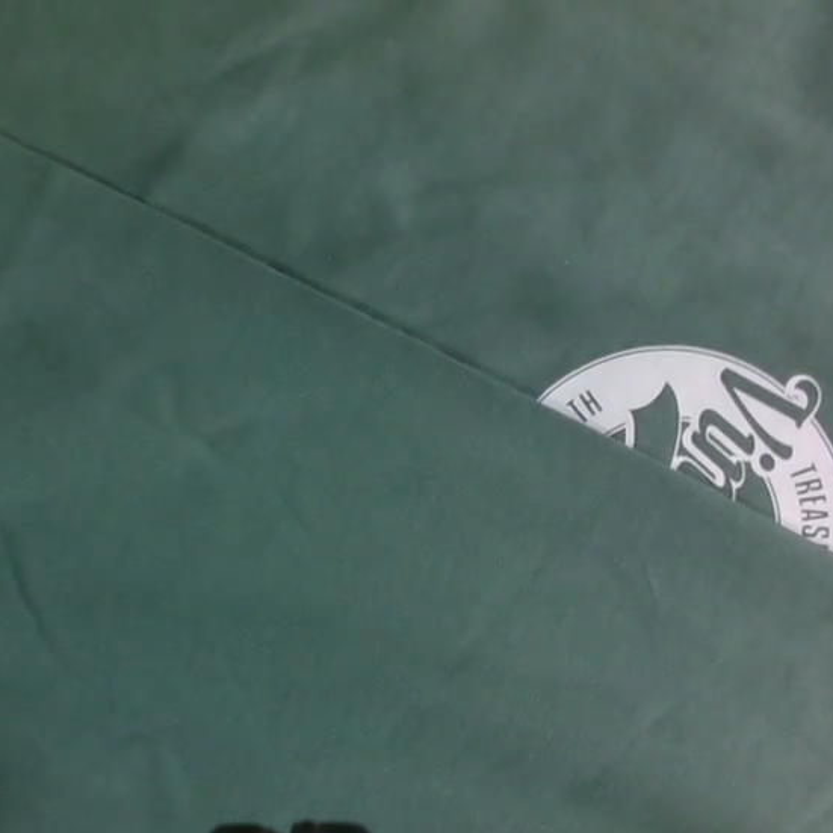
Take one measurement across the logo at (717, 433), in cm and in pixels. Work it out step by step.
Physical span ≈ 3.1 cm
Edge pixels: (695, 477), (753, 366)
Span in pixels = √((753 - 695)² + (477 - 366)²) = 125 px
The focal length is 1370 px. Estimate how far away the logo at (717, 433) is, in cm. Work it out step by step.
Depth = focal length × physical span / span in pixels = 1370 × 3.1 / 125 = 34.0 cm
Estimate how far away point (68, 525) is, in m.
0.325
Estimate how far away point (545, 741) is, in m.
0.317
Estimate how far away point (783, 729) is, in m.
0.314
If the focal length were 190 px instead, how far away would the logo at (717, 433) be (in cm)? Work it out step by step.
Depth = focal length × physical span / span in pixels = 190 × 3.1 / 125 = 4.7 cm
